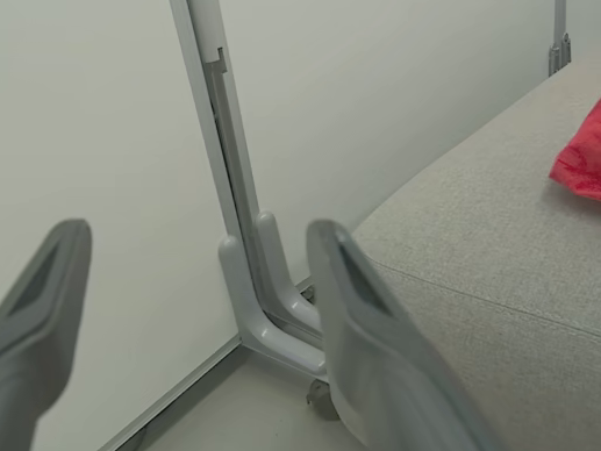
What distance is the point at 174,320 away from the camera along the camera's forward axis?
79.2cm

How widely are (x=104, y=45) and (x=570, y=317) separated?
0.53 meters

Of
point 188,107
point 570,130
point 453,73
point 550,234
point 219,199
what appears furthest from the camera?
point 453,73

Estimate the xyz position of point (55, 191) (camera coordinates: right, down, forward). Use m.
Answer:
(-0.275, -0.038, 0.609)

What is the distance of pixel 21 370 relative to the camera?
7.3cm

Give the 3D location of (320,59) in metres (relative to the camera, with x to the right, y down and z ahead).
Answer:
(0.032, -0.263, 0.901)

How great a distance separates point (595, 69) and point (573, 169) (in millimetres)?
391

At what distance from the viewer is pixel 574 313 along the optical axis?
44.4 centimetres

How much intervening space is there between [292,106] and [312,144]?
83 mm

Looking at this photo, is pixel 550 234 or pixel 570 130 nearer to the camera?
pixel 550 234

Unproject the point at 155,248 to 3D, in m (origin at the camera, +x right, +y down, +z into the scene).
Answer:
(-0.190, 0.030, 0.734)

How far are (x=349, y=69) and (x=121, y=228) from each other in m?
0.49

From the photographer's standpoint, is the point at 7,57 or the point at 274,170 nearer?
the point at 7,57

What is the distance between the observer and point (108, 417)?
73.9cm

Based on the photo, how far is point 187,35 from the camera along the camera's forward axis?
0.70 m

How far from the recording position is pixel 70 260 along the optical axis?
89mm

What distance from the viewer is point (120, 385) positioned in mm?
742

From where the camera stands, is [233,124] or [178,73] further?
[233,124]

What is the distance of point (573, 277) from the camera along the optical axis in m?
0.46

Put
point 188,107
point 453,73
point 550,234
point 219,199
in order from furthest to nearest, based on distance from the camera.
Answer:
point 453,73 → point 219,199 → point 188,107 → point 550,234

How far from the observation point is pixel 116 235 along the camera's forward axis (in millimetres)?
686

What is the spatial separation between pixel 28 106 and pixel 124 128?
123 millimetres

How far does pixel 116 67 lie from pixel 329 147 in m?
0.43
